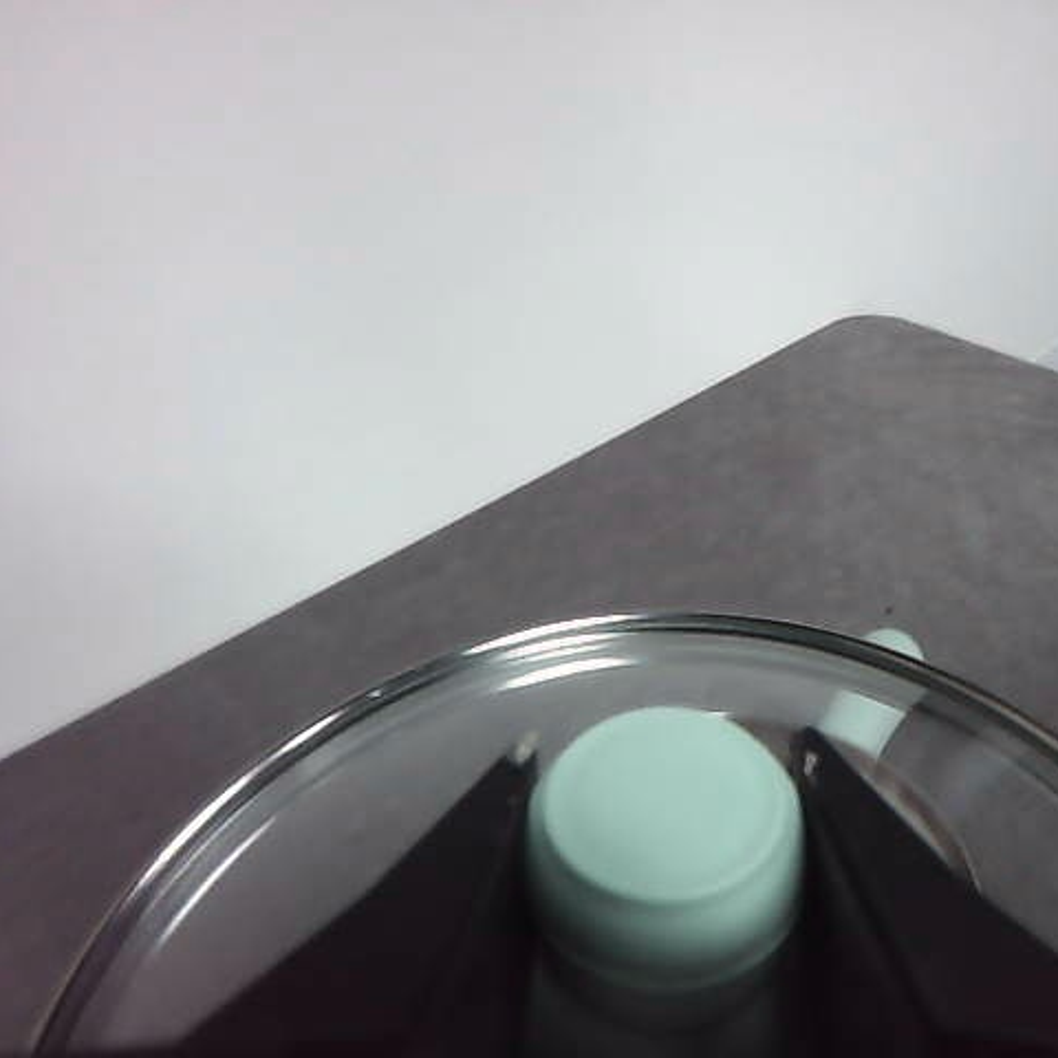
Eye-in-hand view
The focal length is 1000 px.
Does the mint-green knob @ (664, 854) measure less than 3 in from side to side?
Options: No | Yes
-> Yes
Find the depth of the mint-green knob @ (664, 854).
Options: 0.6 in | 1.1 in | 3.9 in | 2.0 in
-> 3.9 in
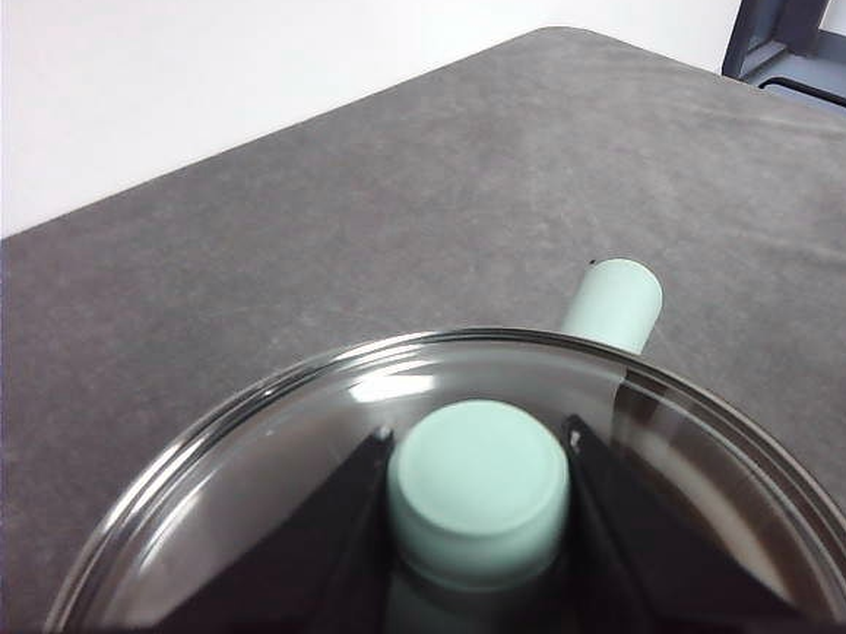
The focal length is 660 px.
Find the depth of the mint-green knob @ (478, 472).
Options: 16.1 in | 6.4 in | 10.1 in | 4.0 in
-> 4.0 in
